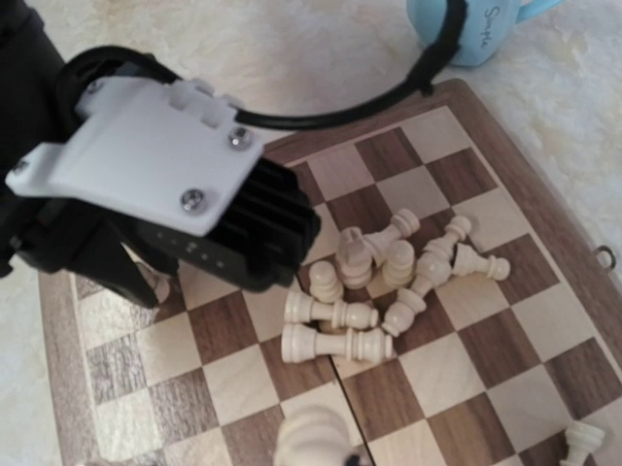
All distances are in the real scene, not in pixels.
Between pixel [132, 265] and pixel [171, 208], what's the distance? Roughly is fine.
9 cm
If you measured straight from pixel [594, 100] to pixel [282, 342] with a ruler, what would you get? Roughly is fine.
27 cm
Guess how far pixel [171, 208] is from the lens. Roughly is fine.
12 cm
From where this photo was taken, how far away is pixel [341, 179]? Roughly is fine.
27 cm
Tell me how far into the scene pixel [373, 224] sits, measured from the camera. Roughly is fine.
26 cm
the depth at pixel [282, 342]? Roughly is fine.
21 cm
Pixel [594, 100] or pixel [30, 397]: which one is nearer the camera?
pixel [30, 397]
